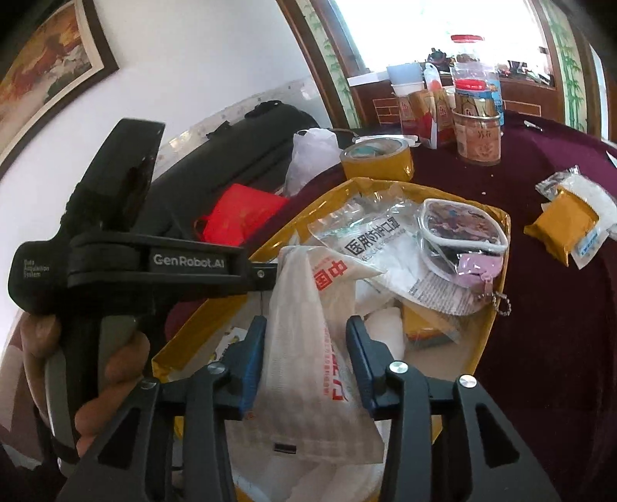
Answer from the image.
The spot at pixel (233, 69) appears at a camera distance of 101.3 centimeters.
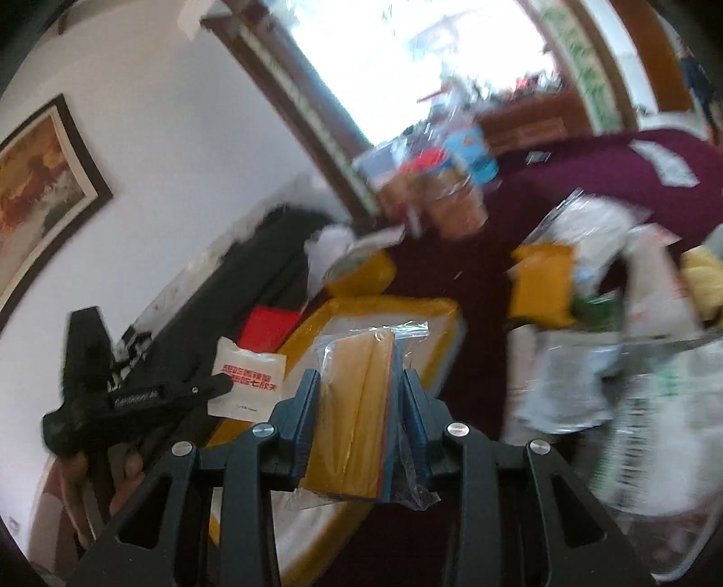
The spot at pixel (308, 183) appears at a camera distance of 163.2 centimeters.
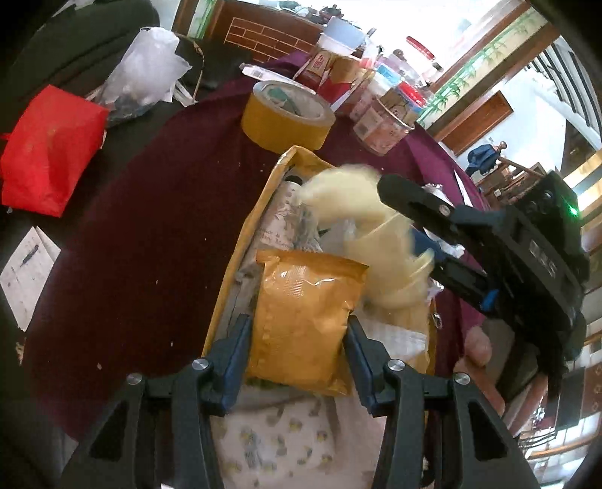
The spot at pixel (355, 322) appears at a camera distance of 10.9 centimeters.
